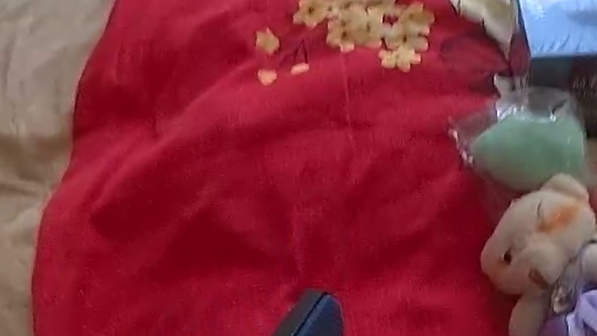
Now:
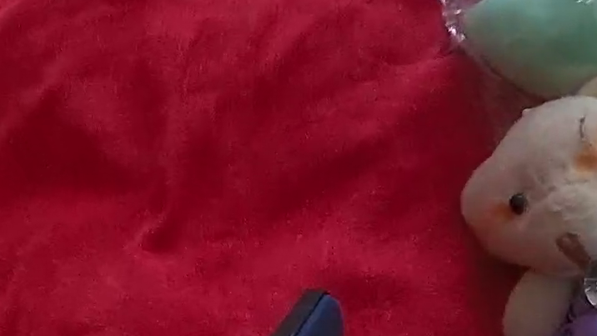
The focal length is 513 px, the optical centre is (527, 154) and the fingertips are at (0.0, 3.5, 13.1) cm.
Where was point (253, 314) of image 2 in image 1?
[357, 334]
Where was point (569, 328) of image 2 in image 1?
[544, 327]
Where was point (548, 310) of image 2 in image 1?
[533, 319]
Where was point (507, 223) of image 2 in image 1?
[503, 269]
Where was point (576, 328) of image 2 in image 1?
[547, 326]
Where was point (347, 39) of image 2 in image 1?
[399, 166]
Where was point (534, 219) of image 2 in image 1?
[516, 264]
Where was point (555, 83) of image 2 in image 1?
[528, 183]
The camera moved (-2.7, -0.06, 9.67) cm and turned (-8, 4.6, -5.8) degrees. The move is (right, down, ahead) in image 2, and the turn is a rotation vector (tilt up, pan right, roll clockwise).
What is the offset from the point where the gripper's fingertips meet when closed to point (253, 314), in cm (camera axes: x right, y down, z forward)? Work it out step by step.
Match in image 1: (357, 334)
Lens distortion: noticeable, but triangulation still works here
Without the rotation = (357, 334) rotated by (8, -4.6, 5.8) degrees = (303, 241)
Disparity in y = 241 - 314 = -73 px
Pixels from centre = 241 - 154 = 87 px
Depth = (focal length × move down - pixels from centre × move ahead) / disparity = (513 × (-0.06) - 87 × 9.67) / (-73) = (-30.78 - 841.29) / (-73) = -872.07 / (-73) = 11.9 cm
Right of the camera ≈ -7.3 cm
Down from the camera ≈ 4.3 cm
Offset = (right, down, depth) - fingertips = (-7.3, 4.3, 11.9) - (0.0, 3.5, 13.1) = (-7.3, 0.8, -1.2) cm
If I closed now, would that point be between the fingertips? no
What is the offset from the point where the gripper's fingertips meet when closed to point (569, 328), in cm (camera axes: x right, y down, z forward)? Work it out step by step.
Match in image 1: (544, 327)
Lens distortion: small
Without the rotation = (544, 327) rotated by (8, -4.6, 5.8) degrees = (489, 249)
Disparity in x = 489 - 569 = -80 px
Pixels from centre = 489 - 527 = -38 px
Depth = (focal length × move right - pixels from centre × move ahead) / disparity = (513 × (-2.7) - (-38) × 9.67) / (-80) = (-1385.1 - (-367.46)) / (-80) = -1017.64 / (-80) = 12.7 cm
Right of the camera ≈ 1.1 cm
Down from the camera ≈ 4.5 cm
Offset = (right, down, depth) - fingertips = (1.1, 4.5, 12.7) - (0.0, 3.5, 13.1) = (1.1, 1.0, -0.4) cm
If I closed now, would that point be between the fingertips? yes
